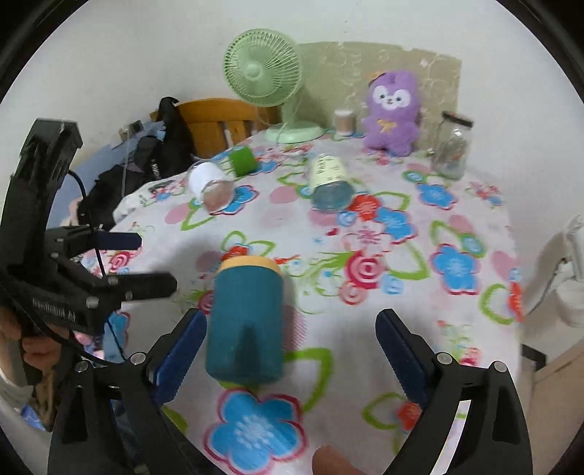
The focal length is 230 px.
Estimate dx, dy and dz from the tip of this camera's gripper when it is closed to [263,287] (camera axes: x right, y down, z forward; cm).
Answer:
(-2.4, -0.5, 5.8)

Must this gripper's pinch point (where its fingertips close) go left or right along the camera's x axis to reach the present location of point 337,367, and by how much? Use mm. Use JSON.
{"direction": "right", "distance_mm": 40}

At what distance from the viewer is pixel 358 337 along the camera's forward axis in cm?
19.7

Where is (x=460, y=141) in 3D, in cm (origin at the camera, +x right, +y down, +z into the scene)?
(33.5, -21.3, 31.2)

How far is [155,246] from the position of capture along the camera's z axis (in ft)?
1.050

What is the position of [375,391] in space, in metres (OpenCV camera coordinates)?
(0.073, 0.124, 0.158)

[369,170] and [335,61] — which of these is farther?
[335,61]

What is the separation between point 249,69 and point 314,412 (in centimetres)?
60.8

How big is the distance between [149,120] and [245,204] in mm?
1343

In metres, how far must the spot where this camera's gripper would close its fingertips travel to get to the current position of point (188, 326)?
0.061

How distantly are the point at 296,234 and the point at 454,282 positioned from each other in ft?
0.713

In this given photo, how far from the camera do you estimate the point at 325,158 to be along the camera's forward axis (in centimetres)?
31.2

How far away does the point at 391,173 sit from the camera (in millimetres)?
399

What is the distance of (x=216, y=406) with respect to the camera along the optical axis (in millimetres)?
159

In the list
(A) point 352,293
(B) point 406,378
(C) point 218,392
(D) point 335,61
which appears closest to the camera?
(B) point 406,378

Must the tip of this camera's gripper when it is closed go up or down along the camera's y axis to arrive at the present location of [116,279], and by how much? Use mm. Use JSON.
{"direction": "up", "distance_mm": 19}

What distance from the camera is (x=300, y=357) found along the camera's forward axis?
190mm

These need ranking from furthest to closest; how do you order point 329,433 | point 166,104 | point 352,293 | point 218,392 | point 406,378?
point 166,104 → point 352,293 → point 218,392 → point 329,433 → point 406,378

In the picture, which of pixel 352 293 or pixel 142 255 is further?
pixel 142 255

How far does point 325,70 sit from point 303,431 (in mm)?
753

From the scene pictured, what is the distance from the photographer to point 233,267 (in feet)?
0.649

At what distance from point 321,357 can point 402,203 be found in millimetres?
273

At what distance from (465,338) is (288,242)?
0.248m

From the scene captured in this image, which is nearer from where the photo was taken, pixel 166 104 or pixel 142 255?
pixel 142 255

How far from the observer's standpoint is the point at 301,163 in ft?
1.487

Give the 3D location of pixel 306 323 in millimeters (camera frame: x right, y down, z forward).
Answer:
(15, 74, 214)

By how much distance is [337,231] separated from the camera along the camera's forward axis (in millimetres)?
298
